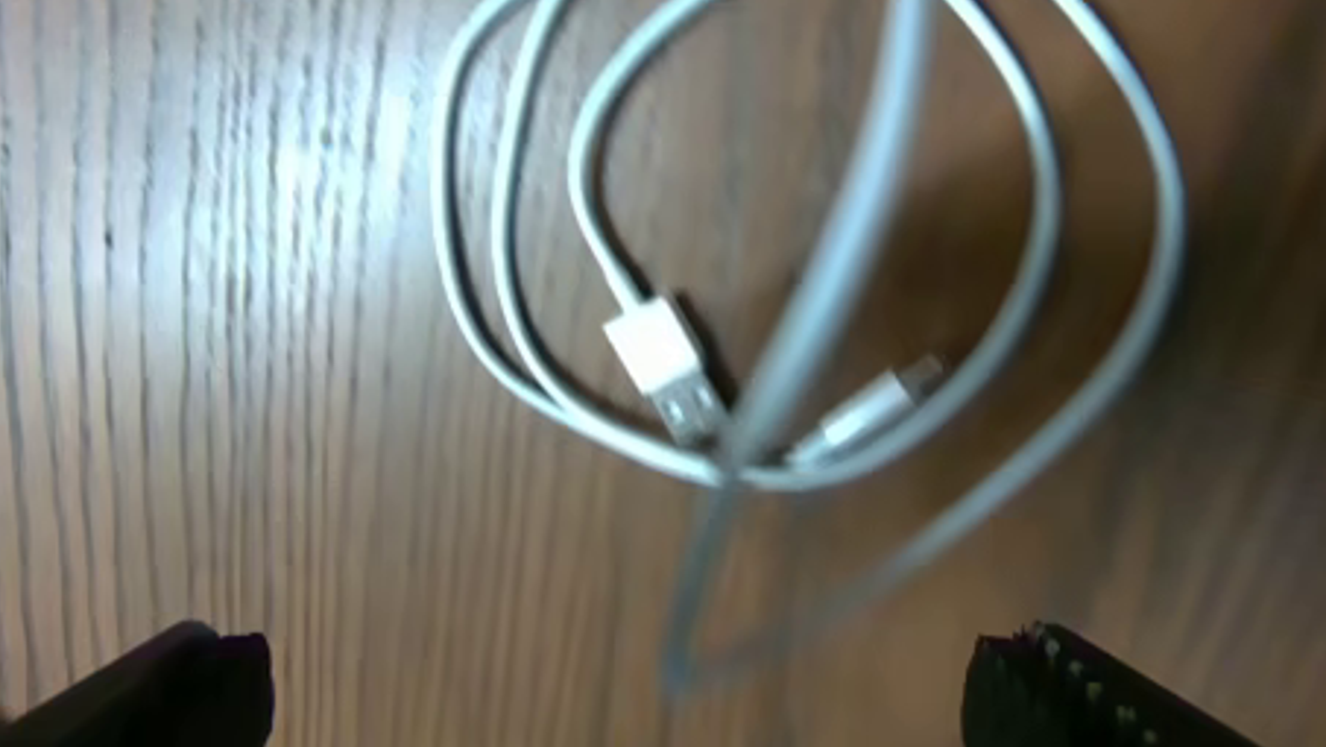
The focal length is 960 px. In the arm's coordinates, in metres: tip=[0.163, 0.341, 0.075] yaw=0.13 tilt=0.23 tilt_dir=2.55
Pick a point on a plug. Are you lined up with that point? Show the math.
Plug: at (651, 338)
Going straight down, the gripper lands at: (695, 389)
Error right in the picture ≈ -0.009 m
Error up in the picture ≈ 0.010 m
Picture right, in the arm's axes = (cos(yaw), sin(yaw)) = (cos(0.13), sin(0.13)) = (0.992, 0.130)
Picture up, in the arm's axes = (-sin(yaw), cos(yaw)) = (-0.130, 0.992)
Move = error right × picture right + error up × picture up = -0.009 × (0.992, 0.130) + 0.010 × (-0.130, 0.992) = (-0.010, 0.009) m
Goal = tip + move = (0.163, 0.341) + (-0.010, 0.009) = (0.153, 0.350) m
Length of the move = √((-0.010)² + 0.009²) = 0.013 m
Lined up (within 0.02 m)? 0.013 < 0.02, so yes
